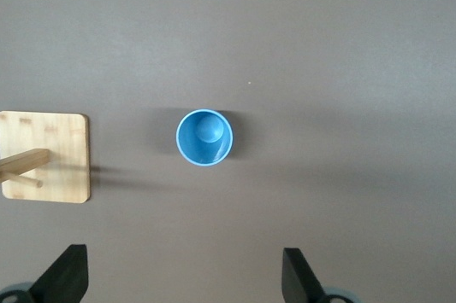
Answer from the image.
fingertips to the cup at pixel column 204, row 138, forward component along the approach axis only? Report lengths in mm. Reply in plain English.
The axial distance from the jaws to the cup at pixel column 204, row 138 is 402 mm.

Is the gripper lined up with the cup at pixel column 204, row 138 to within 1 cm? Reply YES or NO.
NO.

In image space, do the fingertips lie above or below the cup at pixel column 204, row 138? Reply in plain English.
The fingertips appear below the cup at pixel column 204, row 138 in the frame.

